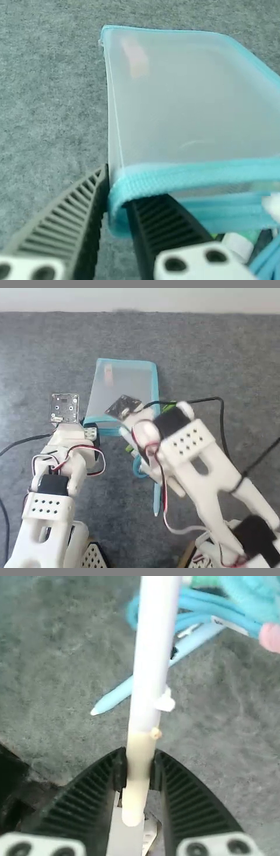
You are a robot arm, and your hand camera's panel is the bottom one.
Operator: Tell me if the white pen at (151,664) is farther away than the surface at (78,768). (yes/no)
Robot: no
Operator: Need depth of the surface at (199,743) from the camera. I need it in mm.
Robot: about 224 mm
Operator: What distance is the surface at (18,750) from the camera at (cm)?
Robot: about 23.9 cm
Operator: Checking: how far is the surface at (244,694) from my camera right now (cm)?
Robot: about 20.0 cm
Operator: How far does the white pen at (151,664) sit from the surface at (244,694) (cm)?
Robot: about 12.3 cm
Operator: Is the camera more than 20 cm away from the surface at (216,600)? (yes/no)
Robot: no
